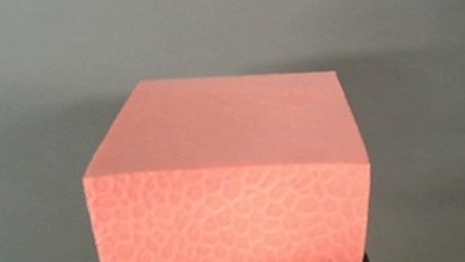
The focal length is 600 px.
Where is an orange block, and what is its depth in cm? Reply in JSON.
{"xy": [228, 182], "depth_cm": 12.1}
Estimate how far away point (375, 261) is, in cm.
26.8
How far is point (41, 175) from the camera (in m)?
0.25
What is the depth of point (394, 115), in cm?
25.9
